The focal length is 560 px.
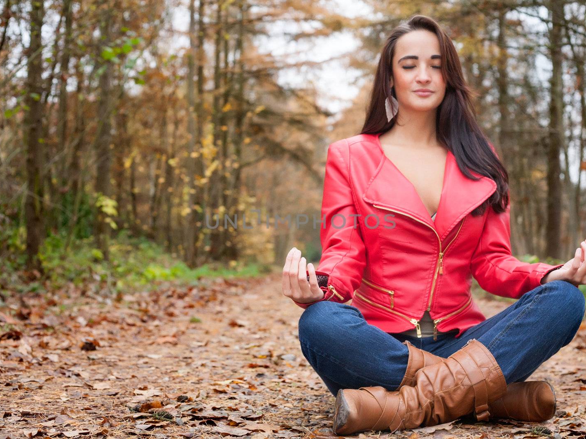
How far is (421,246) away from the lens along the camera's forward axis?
2566mm

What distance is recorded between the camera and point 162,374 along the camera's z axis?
3.35 metres

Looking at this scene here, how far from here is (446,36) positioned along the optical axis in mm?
2823

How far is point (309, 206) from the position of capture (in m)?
27.0

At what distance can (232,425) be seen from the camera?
2.29 meters

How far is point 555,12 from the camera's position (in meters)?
5.94

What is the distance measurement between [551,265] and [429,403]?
0.80 metres

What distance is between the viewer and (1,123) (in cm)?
530

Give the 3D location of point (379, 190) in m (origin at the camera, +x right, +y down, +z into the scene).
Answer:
(0.41, -0.14, 2.62)

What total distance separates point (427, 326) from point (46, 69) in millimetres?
5963

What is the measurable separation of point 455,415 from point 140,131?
14890 millimetres

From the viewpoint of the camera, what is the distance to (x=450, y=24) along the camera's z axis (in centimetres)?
1014

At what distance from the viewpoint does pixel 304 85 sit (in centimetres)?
1440

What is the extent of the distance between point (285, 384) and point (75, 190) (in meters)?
8.30

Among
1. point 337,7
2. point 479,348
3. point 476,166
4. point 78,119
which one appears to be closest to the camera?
point 479,348

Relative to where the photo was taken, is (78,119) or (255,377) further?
(78,119)

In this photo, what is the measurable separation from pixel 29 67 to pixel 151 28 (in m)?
2.62

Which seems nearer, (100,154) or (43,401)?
(43,401)

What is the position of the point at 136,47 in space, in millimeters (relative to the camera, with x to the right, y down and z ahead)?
(-2335, -2576, 8317)

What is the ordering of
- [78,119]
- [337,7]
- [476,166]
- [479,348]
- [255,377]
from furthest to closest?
[337,7], [78,119], [255,377], [476,166], [479,348]

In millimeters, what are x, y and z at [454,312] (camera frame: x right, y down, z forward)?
(751, 433, 2575)

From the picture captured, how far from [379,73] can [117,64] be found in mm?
4814

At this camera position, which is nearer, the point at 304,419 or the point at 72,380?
the point at 304,419
